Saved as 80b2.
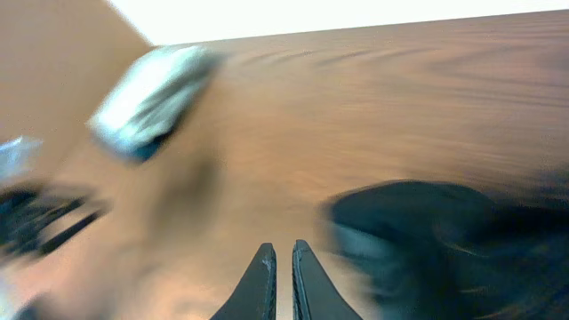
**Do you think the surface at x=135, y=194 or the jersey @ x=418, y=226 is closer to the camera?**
The jersey @ x=418, y=226

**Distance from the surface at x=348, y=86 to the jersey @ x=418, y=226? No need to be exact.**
Approximately 254 mm

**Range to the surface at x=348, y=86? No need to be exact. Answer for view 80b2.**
Approximately 473 mm

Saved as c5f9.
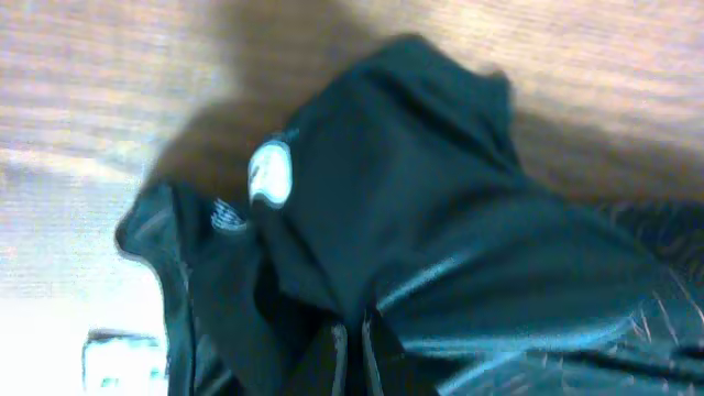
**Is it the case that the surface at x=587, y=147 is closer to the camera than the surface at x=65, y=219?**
No

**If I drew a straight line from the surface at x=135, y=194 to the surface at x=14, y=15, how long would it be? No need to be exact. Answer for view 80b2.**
Approximately 543 mm

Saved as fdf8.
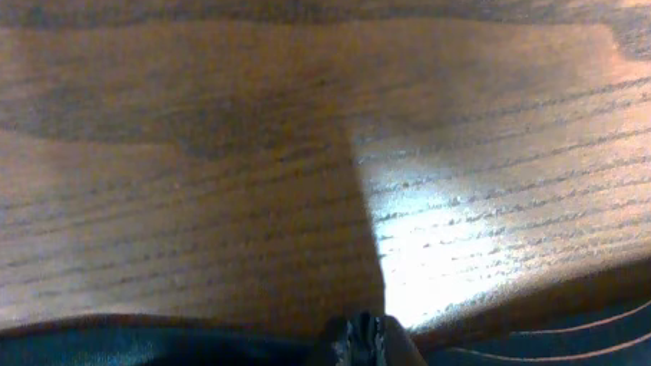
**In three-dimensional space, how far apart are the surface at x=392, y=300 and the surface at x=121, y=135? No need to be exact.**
Approximately 61 mm

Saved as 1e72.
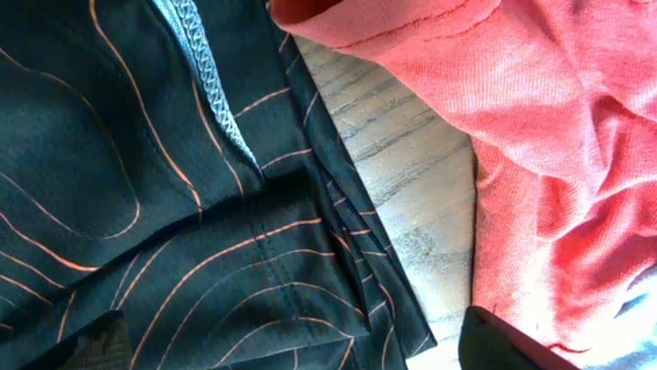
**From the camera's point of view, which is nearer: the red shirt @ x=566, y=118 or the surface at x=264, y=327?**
The red shirt @ x=566, y=118

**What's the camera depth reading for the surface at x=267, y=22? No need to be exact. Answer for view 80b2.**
Approximately 644 mm

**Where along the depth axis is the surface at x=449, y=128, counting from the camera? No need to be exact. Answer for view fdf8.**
Approximately 85 mm

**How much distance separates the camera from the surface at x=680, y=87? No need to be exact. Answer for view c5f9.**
Approximately 235 mm

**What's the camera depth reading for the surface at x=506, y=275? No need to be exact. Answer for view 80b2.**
Approximately 258 mm

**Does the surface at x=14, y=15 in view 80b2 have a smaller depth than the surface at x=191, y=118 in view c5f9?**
No

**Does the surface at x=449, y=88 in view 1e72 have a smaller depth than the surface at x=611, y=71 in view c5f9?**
Yes

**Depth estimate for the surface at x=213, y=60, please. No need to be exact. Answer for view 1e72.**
Approximately 108 mm

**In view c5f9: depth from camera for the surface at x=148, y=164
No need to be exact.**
Approximately 184 mm

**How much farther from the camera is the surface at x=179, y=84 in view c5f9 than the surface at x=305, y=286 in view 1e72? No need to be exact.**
27 mm

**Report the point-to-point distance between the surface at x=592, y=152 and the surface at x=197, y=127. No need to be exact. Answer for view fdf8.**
Approximately 76 mm

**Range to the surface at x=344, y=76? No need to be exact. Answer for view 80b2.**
Approximately 492 mm

